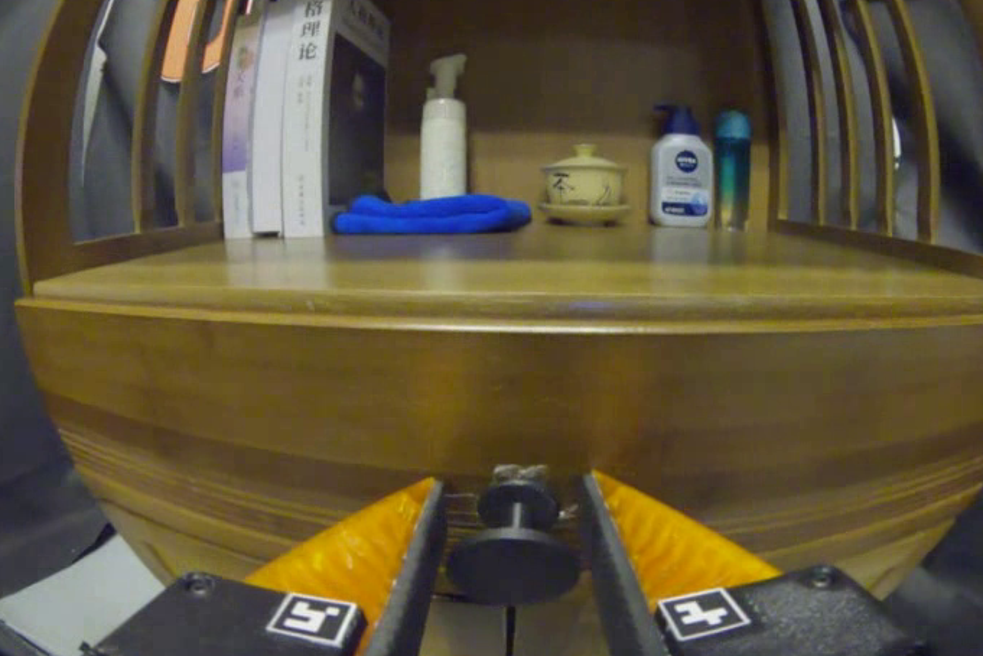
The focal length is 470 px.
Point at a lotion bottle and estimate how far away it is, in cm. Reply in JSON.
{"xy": [683, 172], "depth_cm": 47.2}
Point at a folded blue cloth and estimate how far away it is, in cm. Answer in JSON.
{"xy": [430, 214], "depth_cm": 40.8}
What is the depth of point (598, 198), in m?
0.472
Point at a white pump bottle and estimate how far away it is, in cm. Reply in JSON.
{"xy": [443, 132], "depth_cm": 46.6}
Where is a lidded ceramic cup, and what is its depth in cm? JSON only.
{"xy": [583, 182], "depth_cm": 46.7}
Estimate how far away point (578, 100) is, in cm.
49.5
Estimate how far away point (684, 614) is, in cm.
6.5
